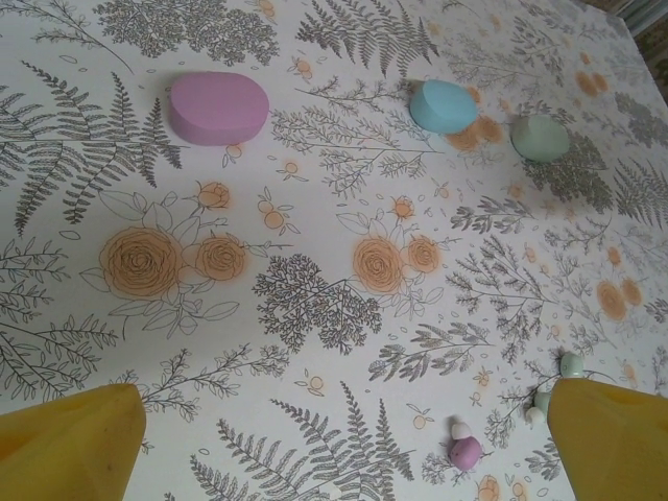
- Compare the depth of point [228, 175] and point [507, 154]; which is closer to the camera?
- point [228, 175]
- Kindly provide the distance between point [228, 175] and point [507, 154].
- 10.9 inches
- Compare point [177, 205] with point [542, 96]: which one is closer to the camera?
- point [177, 205]
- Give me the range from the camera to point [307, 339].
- 9.5 inches
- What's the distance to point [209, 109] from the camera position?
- 9.3 inches
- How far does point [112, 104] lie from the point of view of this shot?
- 9.3 inches
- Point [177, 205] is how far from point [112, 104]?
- 2.8 inches
